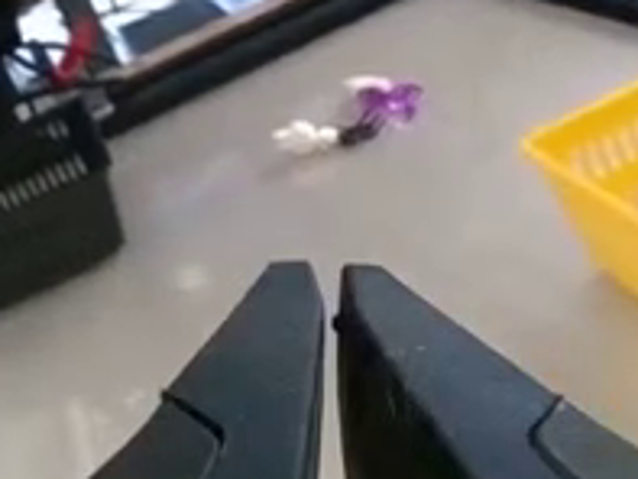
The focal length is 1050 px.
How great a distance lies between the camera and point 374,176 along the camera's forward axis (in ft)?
1.801

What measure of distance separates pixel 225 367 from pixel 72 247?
502 mm

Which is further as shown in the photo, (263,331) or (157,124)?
(157,124)

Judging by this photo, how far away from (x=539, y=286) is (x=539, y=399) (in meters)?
0.337

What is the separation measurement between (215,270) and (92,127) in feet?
0.496

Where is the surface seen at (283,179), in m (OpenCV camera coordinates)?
(-0.021, -0.034, 0.589)

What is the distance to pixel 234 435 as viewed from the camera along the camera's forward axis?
71 mm

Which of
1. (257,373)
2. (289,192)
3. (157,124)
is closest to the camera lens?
(257,373)

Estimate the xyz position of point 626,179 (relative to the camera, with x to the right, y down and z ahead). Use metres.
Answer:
(0.116, -0.024, 0.412)

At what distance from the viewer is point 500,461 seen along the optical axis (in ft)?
0.230

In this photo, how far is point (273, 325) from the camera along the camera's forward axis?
0.298 ft

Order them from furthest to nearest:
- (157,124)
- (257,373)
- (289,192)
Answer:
(157,124) → (289,192) → (257,373)

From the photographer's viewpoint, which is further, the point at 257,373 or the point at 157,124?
the point at 157,124

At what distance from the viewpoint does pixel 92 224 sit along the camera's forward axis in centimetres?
56.5

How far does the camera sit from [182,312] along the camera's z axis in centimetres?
48.5

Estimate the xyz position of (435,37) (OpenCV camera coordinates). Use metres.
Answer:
(0.079, -0.139, 0.724)

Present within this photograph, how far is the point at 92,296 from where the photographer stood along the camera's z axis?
54.1 centimetres

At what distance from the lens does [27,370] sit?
49.0 cm

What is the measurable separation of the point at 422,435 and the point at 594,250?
0.335m

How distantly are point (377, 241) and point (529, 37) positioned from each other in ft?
0.802

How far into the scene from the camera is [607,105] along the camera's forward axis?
1.328 ft

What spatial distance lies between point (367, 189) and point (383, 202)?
0.022 m
